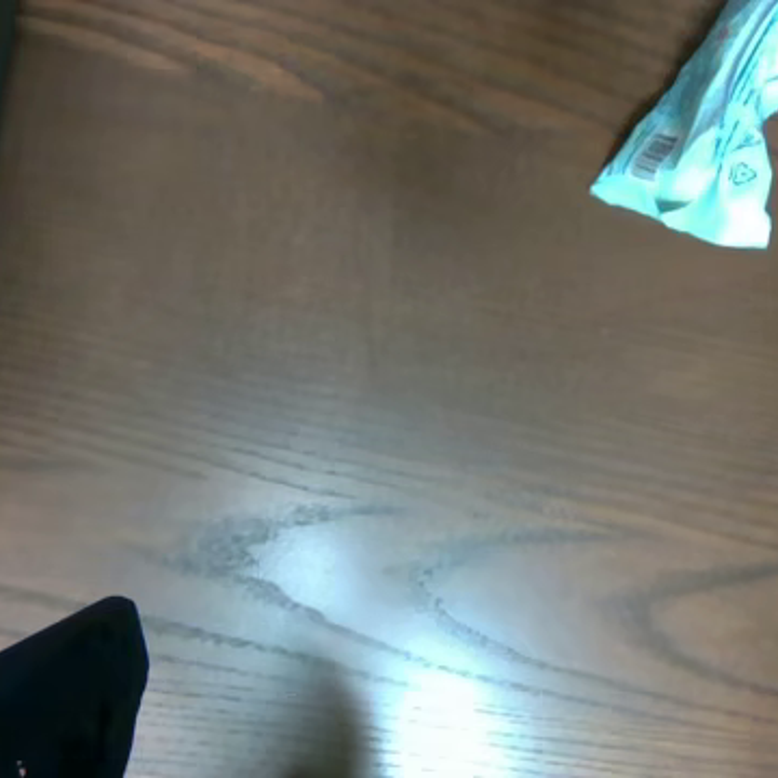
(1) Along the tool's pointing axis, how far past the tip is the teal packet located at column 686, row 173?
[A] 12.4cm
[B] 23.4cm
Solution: [B]
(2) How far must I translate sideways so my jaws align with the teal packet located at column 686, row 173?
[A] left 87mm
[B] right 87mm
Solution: [B]
